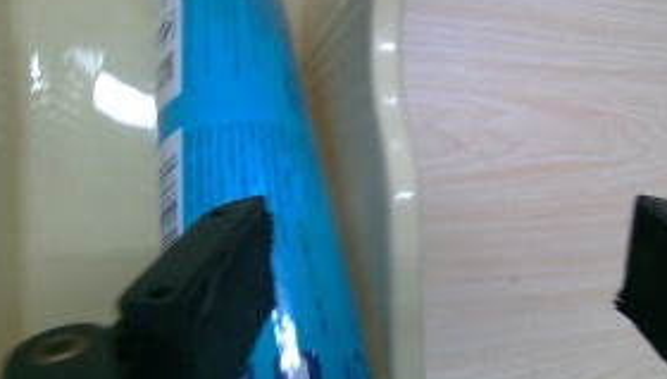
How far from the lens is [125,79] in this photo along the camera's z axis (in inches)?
11.19

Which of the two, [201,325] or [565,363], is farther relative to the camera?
[565,363]

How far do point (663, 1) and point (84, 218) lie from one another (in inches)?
15.68

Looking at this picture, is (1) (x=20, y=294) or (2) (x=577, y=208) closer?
(1) (x=20, y=294)

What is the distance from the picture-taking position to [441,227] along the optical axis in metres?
0.317

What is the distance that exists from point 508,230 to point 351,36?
0.195 meters

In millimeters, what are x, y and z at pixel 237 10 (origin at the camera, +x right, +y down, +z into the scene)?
(-37, -70, 209)

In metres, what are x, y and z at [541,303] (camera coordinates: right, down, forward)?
(0.140, 0.077, 0.332)

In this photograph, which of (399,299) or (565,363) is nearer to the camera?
(399,299)

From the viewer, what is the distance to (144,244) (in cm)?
28.6

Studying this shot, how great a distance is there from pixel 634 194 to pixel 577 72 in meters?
0.097

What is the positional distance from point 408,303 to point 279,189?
0.056 m

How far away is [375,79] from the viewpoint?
161 millimetres

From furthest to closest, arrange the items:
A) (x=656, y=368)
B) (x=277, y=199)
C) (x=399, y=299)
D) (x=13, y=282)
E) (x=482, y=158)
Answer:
(x=656, y=368) > (x=482, y=158) > (x=13, y=282) > (x=277, y=199) > (x=399, y=299)

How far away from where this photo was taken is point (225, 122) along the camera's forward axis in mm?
182

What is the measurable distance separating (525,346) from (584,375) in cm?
5.4

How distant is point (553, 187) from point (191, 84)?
24.4 cm

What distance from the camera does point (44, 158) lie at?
27.7 centimetres

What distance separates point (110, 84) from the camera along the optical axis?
28.3 centimetres

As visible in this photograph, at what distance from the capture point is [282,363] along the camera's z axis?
137 mm

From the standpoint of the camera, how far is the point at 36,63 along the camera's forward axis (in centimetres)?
27.7

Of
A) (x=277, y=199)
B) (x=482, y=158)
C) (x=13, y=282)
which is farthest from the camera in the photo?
(x=482, y=158)

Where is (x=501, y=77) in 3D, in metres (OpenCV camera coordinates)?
(0.108, -0.072, 0.322)
